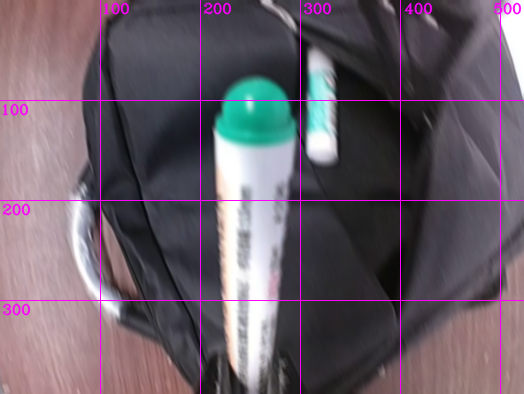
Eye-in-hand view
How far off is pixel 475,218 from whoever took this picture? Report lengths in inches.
approximately 6.9 in
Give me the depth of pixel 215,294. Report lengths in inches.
approximately 7.3 in
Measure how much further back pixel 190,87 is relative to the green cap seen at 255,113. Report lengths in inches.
approximately 5.4 in
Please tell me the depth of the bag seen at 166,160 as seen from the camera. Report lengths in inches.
approximately 7.9 in
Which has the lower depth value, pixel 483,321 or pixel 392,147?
pixel 392,147
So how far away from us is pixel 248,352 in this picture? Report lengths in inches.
approximately 3.0 in
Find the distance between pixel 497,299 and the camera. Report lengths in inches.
approximately 15.1 in
